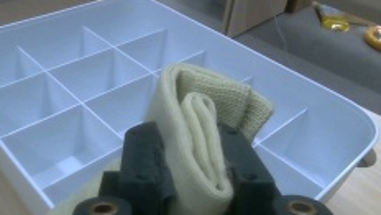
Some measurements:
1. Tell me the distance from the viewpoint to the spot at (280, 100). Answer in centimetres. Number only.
34.3
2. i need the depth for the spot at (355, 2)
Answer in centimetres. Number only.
151.3
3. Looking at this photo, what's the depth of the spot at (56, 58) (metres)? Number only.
0.384
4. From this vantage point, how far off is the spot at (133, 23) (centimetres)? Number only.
42.8
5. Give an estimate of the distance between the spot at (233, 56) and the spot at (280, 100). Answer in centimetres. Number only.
6.3
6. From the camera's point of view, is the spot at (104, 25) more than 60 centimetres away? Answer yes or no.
no
